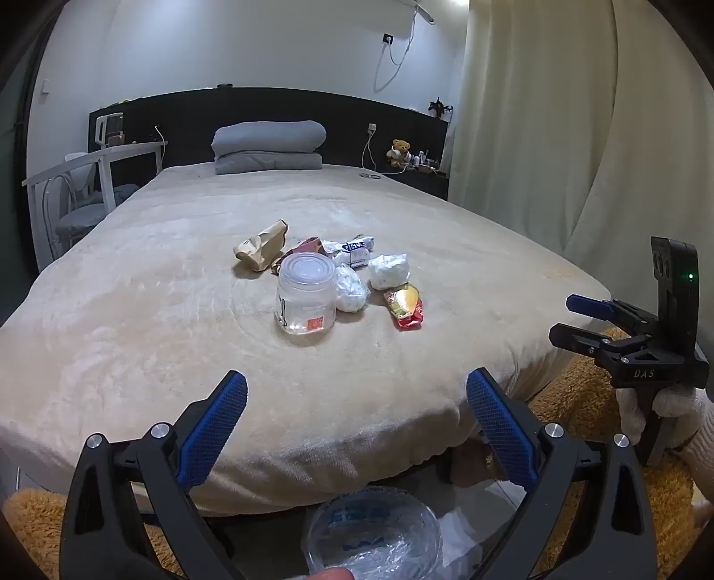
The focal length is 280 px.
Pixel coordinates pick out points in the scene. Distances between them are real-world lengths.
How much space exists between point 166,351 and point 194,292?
4.41 inches

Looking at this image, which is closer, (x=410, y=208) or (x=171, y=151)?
(x=410, y=208)

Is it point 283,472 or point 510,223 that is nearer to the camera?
point 283,472

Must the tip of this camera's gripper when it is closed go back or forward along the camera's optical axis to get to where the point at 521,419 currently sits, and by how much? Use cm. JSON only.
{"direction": "back", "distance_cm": 5.7}

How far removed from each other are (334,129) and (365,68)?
2.091 ft

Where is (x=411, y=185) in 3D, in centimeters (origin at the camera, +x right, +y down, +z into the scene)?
(42.8, -90.6, 206.3)

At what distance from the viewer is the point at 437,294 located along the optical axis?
0.41m

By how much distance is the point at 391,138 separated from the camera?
202.7cm

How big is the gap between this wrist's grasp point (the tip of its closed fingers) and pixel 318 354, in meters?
0.16

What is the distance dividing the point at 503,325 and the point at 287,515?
57.5 centimetres

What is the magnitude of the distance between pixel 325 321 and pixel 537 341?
329 mm

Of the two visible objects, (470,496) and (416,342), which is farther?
(470,496)

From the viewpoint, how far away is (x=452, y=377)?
28.9 cm

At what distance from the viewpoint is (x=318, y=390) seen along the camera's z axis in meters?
0.25

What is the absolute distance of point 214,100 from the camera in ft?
4.38

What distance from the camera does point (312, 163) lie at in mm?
1487

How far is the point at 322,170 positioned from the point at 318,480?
5.191 ft

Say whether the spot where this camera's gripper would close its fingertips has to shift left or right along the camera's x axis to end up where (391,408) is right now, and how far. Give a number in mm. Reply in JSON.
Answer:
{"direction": "right", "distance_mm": 32}

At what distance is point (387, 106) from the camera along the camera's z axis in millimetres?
1874

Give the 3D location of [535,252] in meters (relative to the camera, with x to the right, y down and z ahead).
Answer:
(0.579, -0.150, 0.761)

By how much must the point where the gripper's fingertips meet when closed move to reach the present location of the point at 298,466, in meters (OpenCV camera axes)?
(-0.053, 0.114, 0.077)

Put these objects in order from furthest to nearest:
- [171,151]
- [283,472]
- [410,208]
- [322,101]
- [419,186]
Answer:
[419,186]
[322,101]
[171,151]
[410,208]
[283,472]

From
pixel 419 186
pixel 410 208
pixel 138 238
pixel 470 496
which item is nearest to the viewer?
pixel 138 238

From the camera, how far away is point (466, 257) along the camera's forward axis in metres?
0.57

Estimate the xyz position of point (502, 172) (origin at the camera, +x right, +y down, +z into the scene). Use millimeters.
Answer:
(983, -859, 1562)

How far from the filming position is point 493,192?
5.521 feet

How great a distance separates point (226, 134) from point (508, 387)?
1665mm
